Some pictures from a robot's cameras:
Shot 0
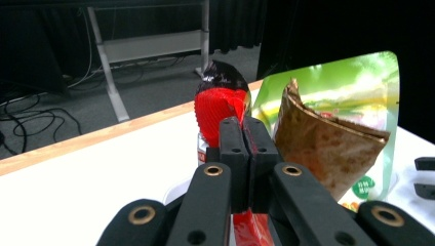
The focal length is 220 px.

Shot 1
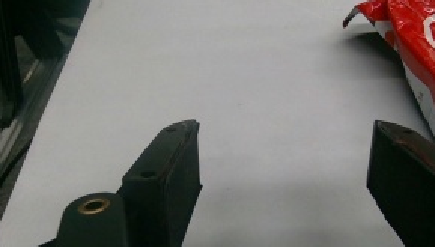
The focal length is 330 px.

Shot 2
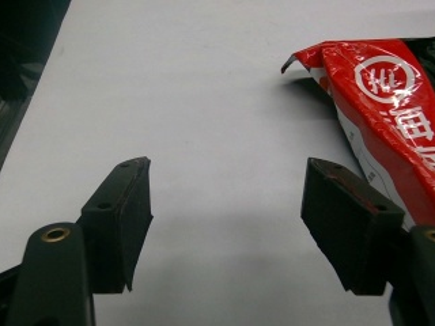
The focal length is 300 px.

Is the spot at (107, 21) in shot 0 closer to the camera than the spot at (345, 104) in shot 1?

no

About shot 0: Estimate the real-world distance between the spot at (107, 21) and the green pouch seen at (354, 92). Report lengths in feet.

5.8

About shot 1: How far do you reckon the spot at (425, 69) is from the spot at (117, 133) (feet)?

0.4

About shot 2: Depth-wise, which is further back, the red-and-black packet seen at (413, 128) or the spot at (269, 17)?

spot at (269, 17)

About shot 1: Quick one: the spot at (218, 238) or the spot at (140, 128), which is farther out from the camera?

spot at (140, 128)

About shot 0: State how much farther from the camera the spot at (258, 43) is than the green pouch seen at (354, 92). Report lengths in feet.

7.6

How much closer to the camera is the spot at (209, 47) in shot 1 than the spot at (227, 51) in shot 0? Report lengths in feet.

7.0

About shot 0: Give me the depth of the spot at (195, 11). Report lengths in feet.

6.0

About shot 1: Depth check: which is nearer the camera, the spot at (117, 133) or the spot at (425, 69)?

spot at (425, 69)

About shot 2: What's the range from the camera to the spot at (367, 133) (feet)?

0.4

